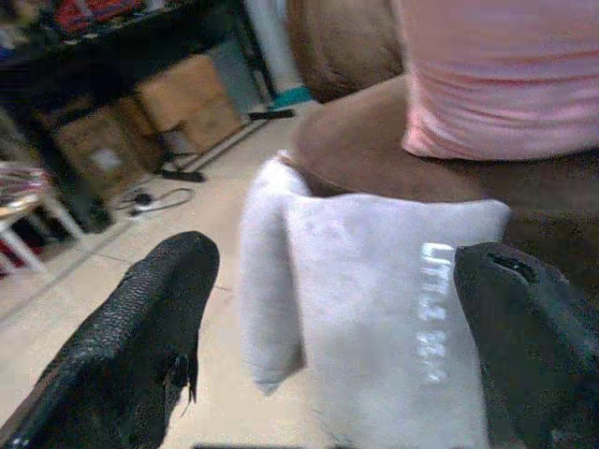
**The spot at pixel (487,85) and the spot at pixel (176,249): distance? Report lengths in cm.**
Taking depth into account, the spot at pixel (487,85) and the spot at pixel (176,249) are 34.1 centimeters apart.

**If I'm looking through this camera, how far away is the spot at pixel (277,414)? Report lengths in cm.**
From where the picture was taken, the spot at pixel (277,414) is about 69.1 centimeters away.

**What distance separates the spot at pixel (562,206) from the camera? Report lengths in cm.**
In camera coordinates, the spot at pixel (562,206) has a depth of 36.5 centimeters.

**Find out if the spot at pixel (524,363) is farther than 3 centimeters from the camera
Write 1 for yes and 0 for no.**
1

